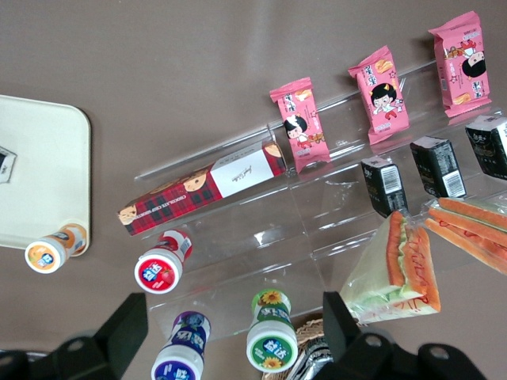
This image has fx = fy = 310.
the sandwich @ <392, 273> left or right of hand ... right
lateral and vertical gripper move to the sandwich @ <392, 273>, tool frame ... right: 13.6 centimetres, then down: 4.1 centimetres
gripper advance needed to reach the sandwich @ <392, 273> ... 12.7 centimetres
